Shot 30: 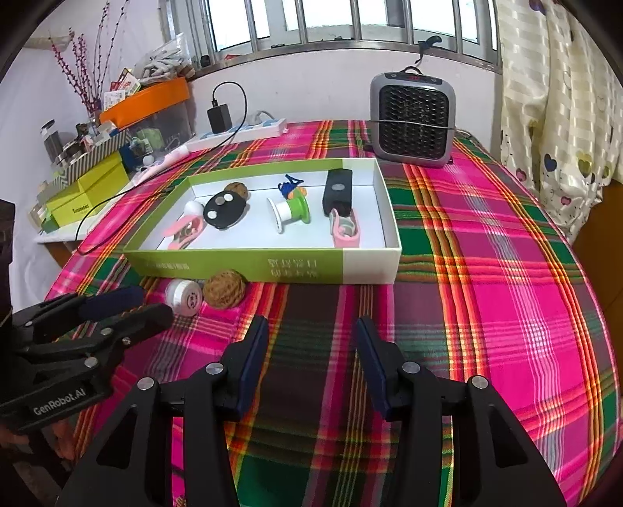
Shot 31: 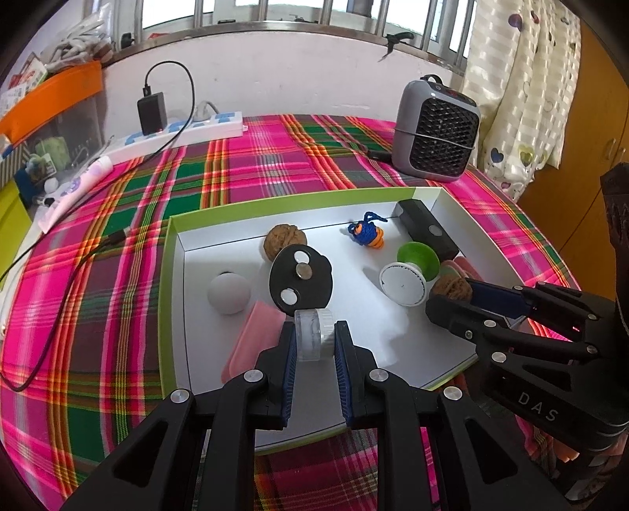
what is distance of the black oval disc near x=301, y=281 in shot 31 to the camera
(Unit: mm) It's roughly 136 mm from the lens.
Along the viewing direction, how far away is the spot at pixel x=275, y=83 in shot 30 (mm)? Looks like 518 mm.
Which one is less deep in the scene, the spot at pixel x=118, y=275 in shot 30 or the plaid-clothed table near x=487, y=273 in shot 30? Pretty sure it's the plaid-clothed table near x=487, y=273 in shot 30.
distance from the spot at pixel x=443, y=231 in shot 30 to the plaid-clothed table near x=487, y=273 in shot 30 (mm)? Around 60 mm, point to point.
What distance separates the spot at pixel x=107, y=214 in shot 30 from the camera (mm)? 342 mm or so.
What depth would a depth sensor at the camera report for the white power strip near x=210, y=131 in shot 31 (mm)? Estimated at 299 mm.
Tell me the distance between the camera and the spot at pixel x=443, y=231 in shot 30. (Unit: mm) Close to 201 mm.
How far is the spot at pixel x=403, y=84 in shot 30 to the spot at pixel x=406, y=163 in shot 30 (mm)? Just about 114 mm.
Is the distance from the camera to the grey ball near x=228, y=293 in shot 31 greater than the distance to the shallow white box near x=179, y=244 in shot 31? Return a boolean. false
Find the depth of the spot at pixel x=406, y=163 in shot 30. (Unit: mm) It's roughly 297 mm from the lens.
